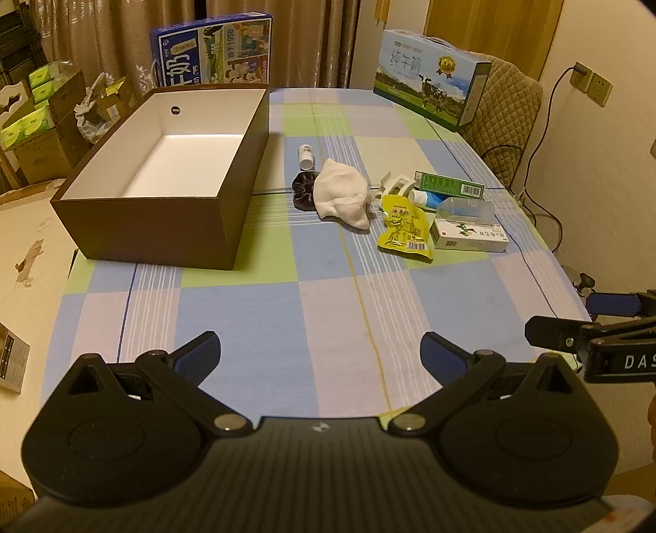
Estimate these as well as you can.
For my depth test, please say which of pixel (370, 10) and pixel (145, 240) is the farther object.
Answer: pixel (370, 10)
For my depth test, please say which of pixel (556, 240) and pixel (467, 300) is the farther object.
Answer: pixel (556, 240)
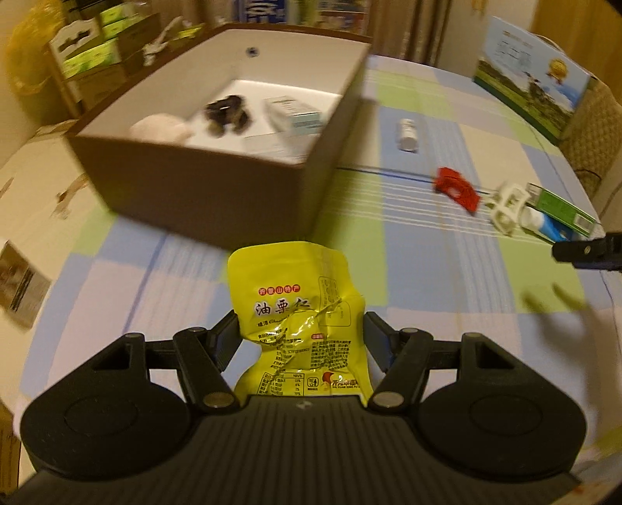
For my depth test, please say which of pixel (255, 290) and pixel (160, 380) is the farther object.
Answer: pixel (160, 380)
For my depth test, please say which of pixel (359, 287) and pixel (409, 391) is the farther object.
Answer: pixel (359, 287)
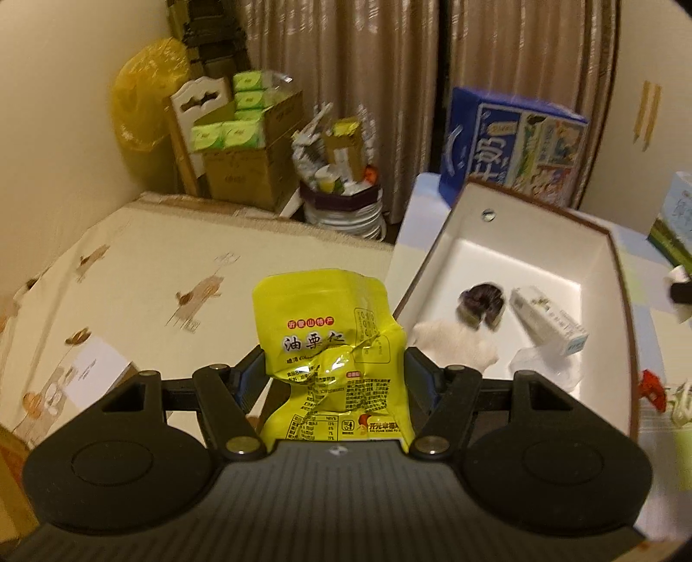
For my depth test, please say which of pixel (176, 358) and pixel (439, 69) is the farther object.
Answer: pixel (439, 69)
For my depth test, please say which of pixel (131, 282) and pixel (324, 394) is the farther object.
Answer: pixel (131, 282)
